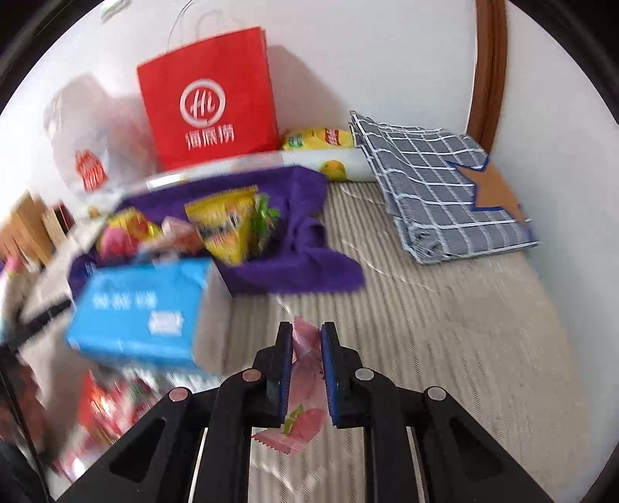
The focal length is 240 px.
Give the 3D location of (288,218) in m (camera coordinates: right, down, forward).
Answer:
(-0.020, -0.060, 0.278)

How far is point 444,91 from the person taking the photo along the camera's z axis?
13.77 inches

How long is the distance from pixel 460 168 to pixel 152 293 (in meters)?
0.462

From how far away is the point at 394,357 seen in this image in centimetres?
17.9

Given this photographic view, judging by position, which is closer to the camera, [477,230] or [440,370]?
[440,370]

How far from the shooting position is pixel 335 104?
1.326 feet

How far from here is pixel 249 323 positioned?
0.209m

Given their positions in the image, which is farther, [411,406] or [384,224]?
[384,224]

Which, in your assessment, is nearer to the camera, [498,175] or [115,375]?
[115,375]

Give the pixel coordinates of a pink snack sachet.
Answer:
[305, 402]

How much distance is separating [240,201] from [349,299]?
0.138m

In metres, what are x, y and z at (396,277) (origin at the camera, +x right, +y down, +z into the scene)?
(0.095, 0.009, 0.237)

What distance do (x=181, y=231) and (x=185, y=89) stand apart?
9.98 inches

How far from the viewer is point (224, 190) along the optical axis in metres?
0.350

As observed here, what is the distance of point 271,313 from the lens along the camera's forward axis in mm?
215

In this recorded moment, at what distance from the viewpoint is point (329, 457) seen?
128 mm

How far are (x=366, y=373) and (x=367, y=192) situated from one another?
12.80 inches

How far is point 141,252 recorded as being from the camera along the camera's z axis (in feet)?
0.604
